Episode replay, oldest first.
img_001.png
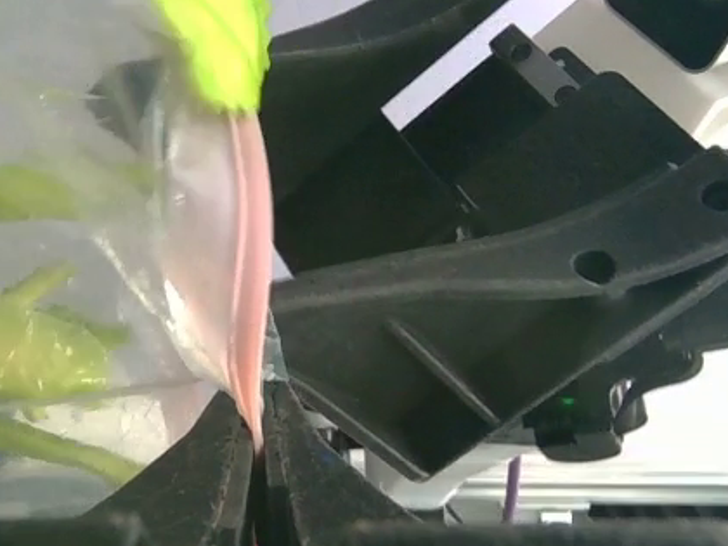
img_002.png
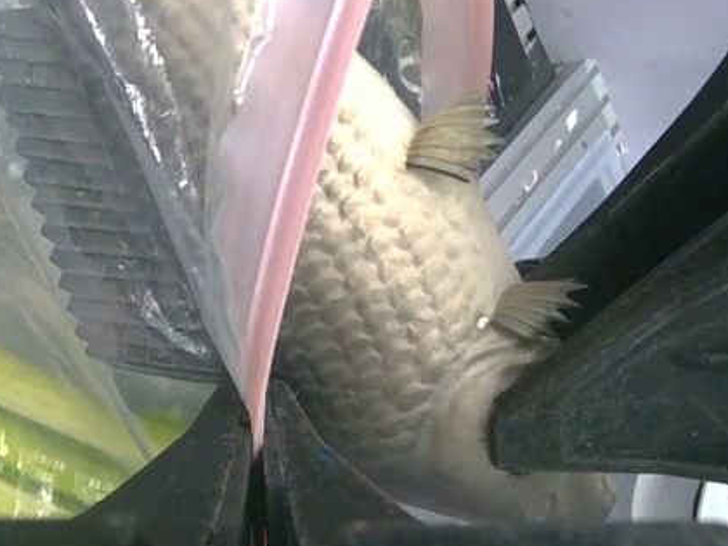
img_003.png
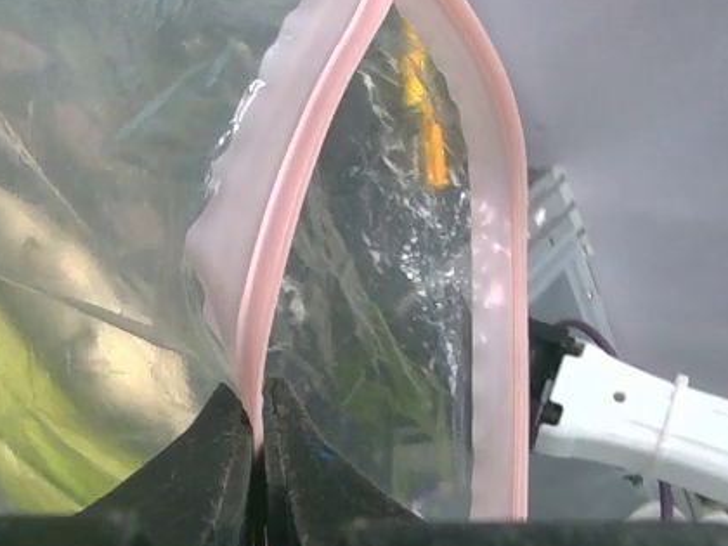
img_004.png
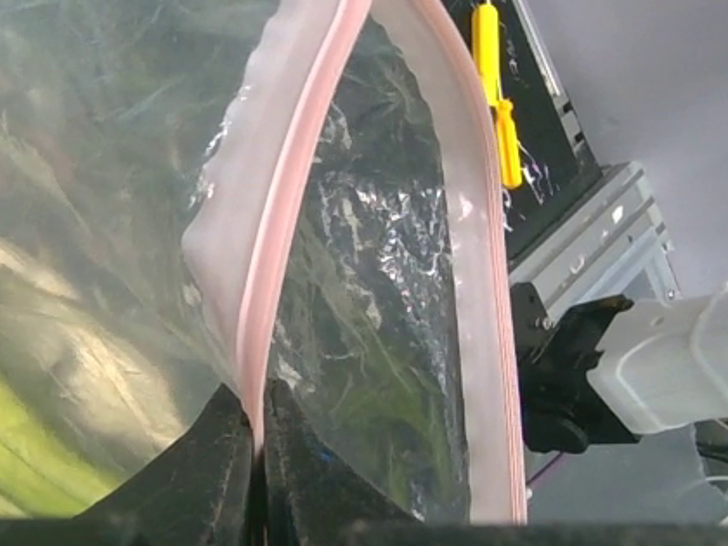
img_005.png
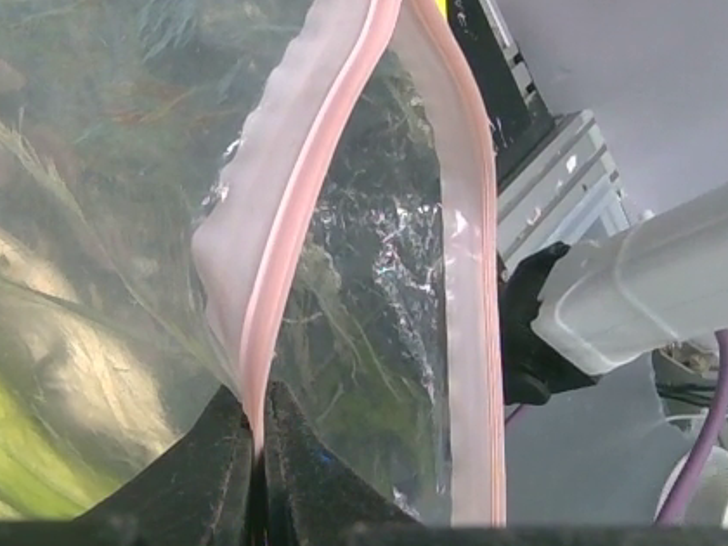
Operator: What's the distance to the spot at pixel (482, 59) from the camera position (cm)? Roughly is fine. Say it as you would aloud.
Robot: Sixty-five centimetres.
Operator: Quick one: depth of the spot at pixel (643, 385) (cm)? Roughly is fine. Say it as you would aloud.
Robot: Seventy-eight centimetres.
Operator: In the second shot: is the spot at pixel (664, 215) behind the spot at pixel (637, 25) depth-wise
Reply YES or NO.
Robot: NO.
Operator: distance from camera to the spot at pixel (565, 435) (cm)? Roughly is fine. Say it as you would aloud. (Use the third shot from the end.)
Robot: Forty-five centimetres.
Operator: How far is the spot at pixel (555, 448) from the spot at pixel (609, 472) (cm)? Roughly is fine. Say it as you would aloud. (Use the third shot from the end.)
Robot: Thirty-seven centimetres.
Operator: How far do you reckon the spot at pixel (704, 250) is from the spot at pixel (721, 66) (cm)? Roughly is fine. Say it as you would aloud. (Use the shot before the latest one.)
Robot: Eighteen centimetres.
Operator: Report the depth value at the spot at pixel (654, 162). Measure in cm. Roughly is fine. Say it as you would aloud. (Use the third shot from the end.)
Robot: Sixty-nine centimetres.
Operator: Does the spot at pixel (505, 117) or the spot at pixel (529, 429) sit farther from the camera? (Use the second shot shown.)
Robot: The spot at pixel (505, 117).
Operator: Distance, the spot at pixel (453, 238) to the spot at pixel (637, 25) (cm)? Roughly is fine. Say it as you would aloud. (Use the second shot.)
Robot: Fifty-five centimetres.
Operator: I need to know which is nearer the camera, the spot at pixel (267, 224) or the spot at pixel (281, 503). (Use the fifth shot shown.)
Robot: The spot at pixel (281, 503).
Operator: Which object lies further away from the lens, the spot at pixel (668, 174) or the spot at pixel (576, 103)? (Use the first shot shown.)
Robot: The spot at pixel (576, 103).
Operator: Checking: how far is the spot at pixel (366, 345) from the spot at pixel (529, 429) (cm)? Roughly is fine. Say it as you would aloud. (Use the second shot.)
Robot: Three centimetres.
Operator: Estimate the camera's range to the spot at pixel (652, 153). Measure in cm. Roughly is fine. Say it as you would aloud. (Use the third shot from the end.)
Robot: Sixty-eight centimetres.
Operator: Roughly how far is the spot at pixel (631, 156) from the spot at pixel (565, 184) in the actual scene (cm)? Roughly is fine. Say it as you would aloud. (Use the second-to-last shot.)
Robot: Nine centimetres.
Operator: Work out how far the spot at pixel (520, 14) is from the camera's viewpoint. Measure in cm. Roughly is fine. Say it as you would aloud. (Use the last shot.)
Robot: Seventy centimetres.
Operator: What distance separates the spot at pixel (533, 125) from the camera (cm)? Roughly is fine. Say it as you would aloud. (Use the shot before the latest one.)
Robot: Sixty-five centimetres.
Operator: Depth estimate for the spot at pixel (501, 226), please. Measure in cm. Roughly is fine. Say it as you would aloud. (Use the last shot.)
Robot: Sixty-five centimetres.
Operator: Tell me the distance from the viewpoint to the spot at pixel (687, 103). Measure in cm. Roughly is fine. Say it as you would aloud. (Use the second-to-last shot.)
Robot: Sixty-seven centimetres.
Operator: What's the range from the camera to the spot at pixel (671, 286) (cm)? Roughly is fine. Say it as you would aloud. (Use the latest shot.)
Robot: Thirty-eight centimetres.
